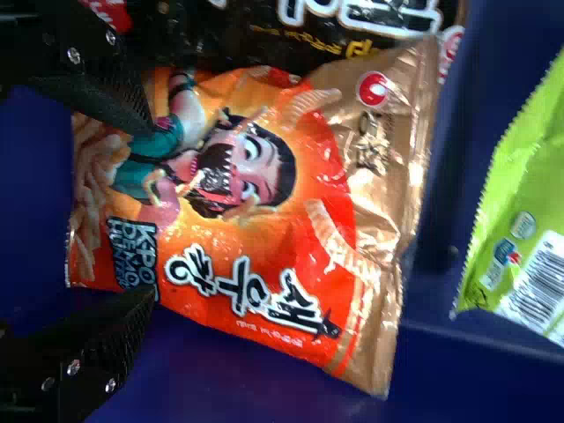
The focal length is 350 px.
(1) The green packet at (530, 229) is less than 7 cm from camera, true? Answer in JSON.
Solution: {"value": false}
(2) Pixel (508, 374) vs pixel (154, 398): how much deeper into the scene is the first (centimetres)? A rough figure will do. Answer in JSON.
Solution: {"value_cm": 3}
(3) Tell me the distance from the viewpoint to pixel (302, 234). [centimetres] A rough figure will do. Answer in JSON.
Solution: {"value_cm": 17}
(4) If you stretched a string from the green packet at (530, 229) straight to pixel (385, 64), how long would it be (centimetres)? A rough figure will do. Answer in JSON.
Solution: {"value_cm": 10}
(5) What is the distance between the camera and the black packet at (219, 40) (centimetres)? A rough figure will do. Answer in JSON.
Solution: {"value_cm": 17}
